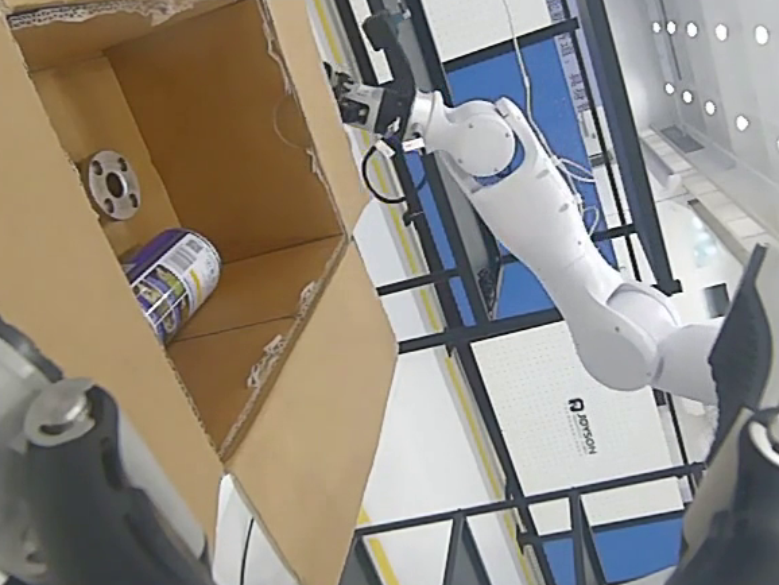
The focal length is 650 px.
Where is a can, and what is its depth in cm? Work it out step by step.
Location: (174, 271)
Opposite edges: (148, 241), (197, 307)
Apparent span = sqrt((197 - 148)**2 + (307 - 241)**2) = 82 px
True span ~ 6.3 cm
Depth = focal length * true span / apparent span = 650 * 6.3 / 82 = 49.9 cm
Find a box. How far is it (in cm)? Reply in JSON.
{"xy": [169, 64], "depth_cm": 55.2}
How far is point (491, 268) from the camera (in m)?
1.338
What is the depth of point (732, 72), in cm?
611.8
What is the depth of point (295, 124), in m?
0.565
